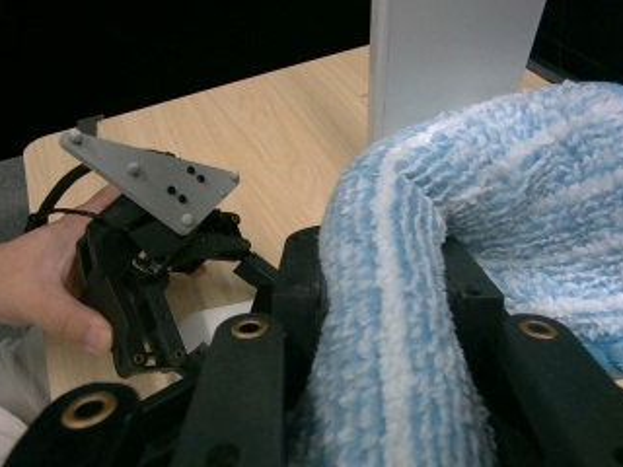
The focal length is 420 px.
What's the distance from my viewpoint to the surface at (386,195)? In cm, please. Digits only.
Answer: 8.7
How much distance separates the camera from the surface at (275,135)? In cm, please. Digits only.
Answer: 46.8
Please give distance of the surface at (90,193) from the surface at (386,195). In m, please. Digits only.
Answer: 0.404
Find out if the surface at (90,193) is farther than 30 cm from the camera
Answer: yes
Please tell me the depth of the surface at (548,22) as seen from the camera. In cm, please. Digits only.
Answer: 148.8
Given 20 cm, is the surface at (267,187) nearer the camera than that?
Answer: no
